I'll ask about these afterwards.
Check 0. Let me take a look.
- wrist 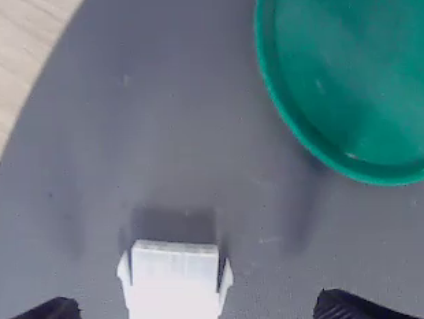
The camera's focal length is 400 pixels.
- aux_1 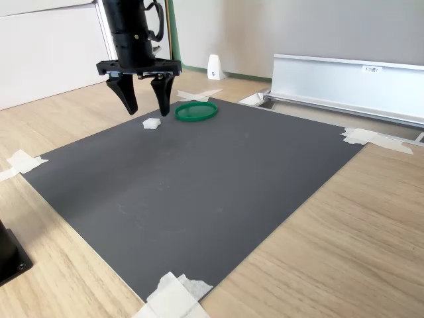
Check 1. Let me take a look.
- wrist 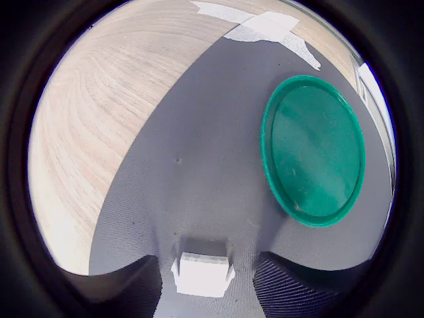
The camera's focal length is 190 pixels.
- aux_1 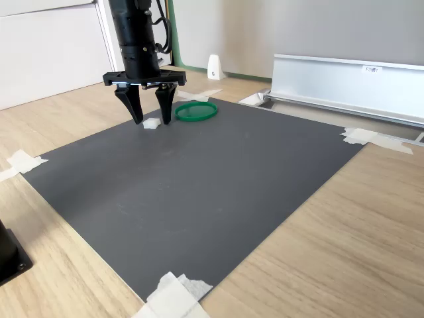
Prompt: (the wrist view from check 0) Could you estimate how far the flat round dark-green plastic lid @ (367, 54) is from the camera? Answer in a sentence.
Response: In camera coordinates, the flat round dark-green plastic lid @ (367, 54) has a depth of 10.3 centimetres.

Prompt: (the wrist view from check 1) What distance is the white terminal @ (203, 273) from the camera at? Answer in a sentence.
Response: The camera depth at the white terminal @ (203, 273) is 7.1 centimetres.

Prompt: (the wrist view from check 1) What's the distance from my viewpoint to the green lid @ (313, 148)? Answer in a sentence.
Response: From where the picture was taken, the green lid @ (313, 148) is about 8.3 centimetres away.

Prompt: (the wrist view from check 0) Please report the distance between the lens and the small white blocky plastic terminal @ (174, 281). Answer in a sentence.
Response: The image puts the small white blocky plastic terminal @ (174, 281) at a depth of 9.5 centimetres.

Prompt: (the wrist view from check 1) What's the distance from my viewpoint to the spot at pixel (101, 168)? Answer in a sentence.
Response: Along the camera's viewing axis, the spot at pixel (101, 168) is 8.3 centimetres out.

